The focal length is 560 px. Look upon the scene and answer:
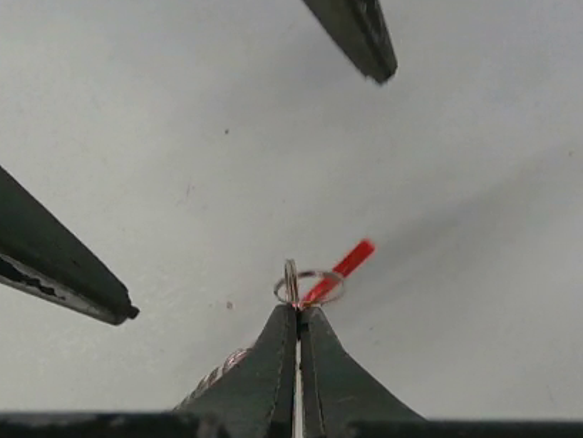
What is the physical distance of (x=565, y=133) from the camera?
32.8cm

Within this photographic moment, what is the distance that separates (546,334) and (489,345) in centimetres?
3.5

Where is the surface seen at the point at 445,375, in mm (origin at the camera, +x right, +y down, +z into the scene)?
(90, 92, 319)

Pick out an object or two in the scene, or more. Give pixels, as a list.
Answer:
- small metal ring [310,284]

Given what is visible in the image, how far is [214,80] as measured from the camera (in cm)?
32.7

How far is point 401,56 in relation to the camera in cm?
33.0

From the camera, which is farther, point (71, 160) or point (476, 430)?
point (71, 160)

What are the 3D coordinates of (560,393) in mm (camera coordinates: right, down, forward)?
(160, 103, 319)

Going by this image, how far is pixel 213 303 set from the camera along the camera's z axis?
32.0 centimetres

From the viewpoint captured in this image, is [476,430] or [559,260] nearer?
[476,430]

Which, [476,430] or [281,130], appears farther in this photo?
[281,130]

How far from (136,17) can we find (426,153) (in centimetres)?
18.5

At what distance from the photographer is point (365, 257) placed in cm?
32.2

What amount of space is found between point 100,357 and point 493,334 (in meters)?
0.229

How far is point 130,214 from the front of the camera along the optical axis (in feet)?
1.057

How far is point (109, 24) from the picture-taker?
0.328 m

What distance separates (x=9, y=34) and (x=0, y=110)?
0.143 ft

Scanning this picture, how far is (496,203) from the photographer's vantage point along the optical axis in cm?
32.5
